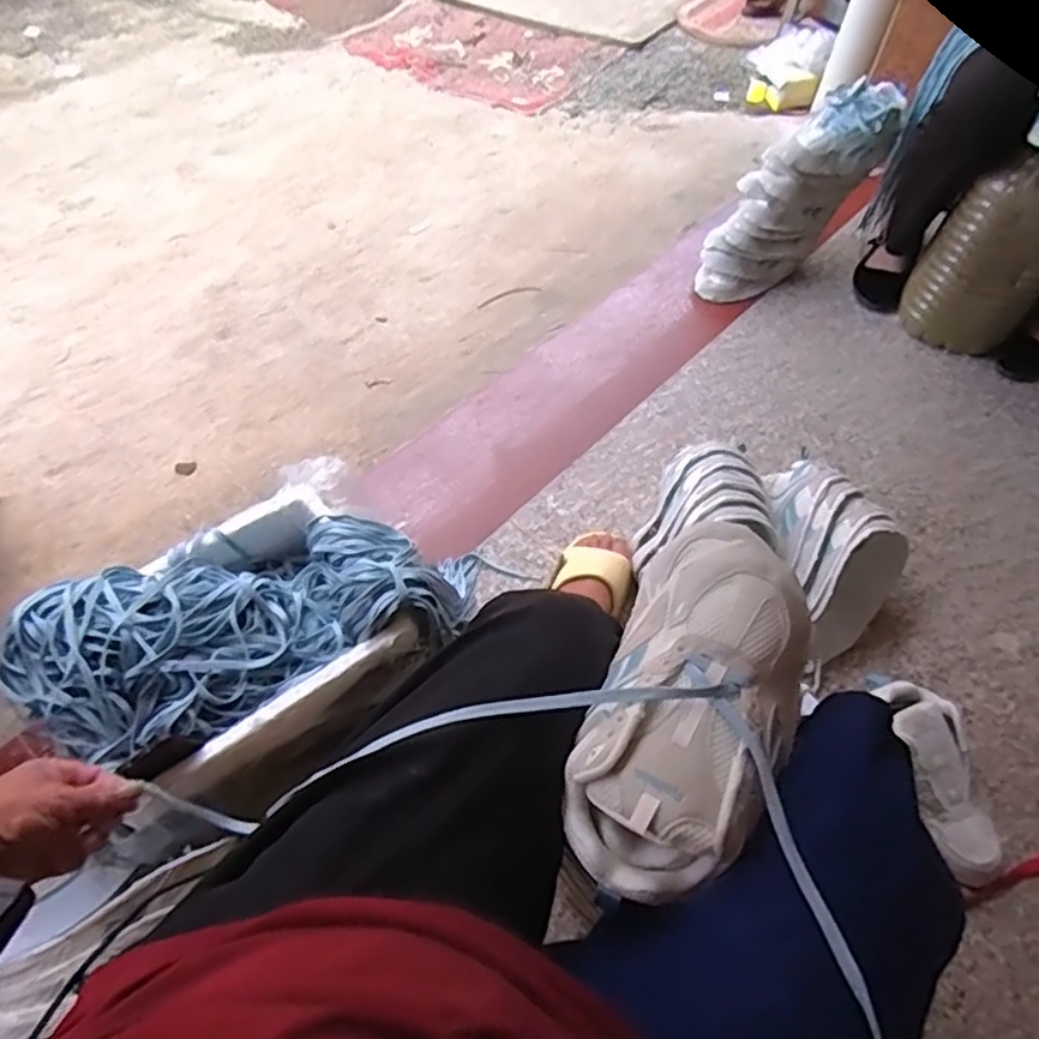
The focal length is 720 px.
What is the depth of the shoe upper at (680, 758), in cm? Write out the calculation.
Edge pixels: (763, 538), (622, 897)
True size ≈ 24.7 cm
Apparent size = √((763 − 622)² + (897 − 538)²) = 386 px
Distance = focal length × true size / apparent size = 720 × 24.7 / 386 = 46.1 cm
